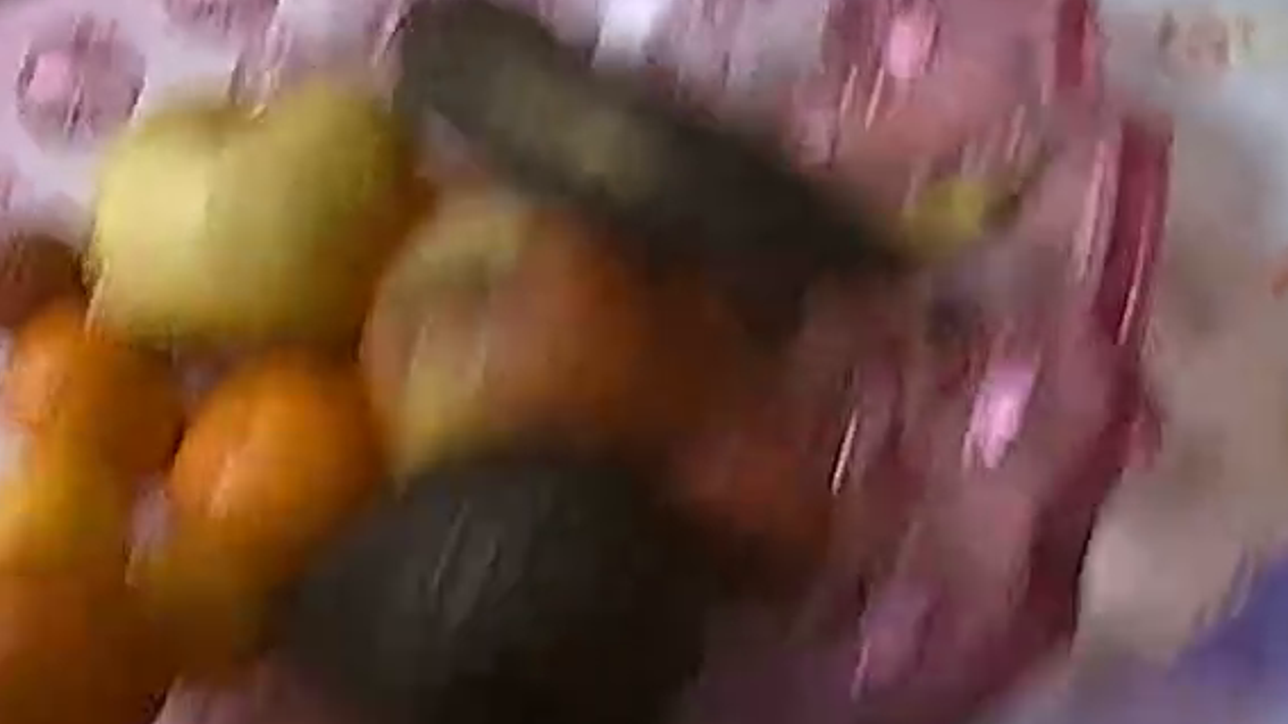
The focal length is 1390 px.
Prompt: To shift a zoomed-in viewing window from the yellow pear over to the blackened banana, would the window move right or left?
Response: right

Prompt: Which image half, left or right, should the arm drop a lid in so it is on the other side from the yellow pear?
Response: right

